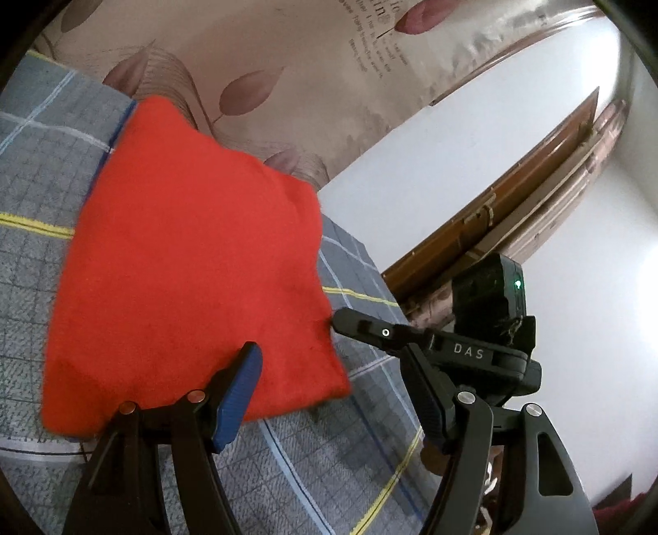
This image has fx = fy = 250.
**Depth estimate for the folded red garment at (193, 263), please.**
Estimated at 11 centimeters.

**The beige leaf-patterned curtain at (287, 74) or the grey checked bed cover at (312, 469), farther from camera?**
The beige leaf-patterned curtain, I'd say.

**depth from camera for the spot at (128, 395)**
The spot at (128, 395) sits about 6 centimeters away.

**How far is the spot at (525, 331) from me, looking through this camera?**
About 15 centimeters.

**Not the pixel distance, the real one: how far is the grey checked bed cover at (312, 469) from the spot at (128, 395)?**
Best guess: 11 centimeters.

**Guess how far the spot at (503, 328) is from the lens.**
Depth: 16 centimeters.

